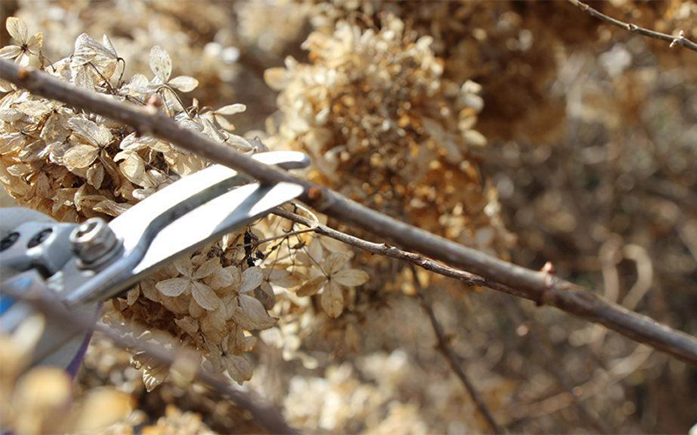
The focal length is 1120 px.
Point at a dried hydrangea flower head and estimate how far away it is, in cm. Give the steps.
Position in the image: (389, 127)
Edge pixels: (303, 45), (507, 240)
Span in pixels = √((507 − 303)² + (240 − 45)²) = 282 px
Physical span ≈ 11.5 cm
Depth = focal length × physical span / span in pixels = 1120 × 11.5 / 282 = 45.7 cm
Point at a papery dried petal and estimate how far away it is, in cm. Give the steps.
Position in the image: (252, 314)
Edge pixels: (238, 300), (271, 326)
Span in pixels = √((271 − 238)² + (326 − 300)²) = 42 px
Physical span ≈ 1.3 cm
Depth = focal length × physical span / span in pixels = 1120 × 1.3 / 42 = 34.7 cm
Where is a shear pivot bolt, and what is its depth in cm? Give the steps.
Position in the image: (94, 242)
Edge pixels: (85, 266), (102, 219)
Span in pixels = √((102 − 85)² + (266 − 219)²) = 50 px
Physical span ≈ 1.3 cm
Depth = focal length × physical span / span in pixels = 1120 × 1.3 / 50 = 29.1 cm
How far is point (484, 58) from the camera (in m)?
0.55
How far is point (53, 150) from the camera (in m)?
0.35
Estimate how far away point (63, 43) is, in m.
0.58
